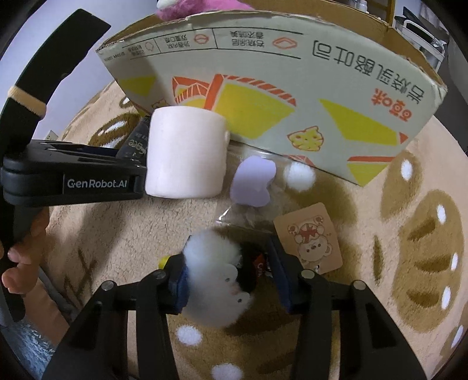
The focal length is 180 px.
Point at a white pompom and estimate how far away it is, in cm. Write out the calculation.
Location: (300, 174)
Edge pixels: (283, 170), (314, 184)
Apparent span = sqrt((314 - 283)^2 + (184 - 170)^2) = 34 px
Real span: about 2.7 cm
Distance from the camera = focal length * real span / apparent span = 180 * 2.7 / 34 = 14.3 cm
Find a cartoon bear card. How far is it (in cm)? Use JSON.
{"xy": [311, 238], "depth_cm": 11.3}
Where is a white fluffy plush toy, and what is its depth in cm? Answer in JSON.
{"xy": [215, 279], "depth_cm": 8.7}
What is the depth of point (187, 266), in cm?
8.8
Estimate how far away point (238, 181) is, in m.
0.130
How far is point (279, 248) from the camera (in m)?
0.096
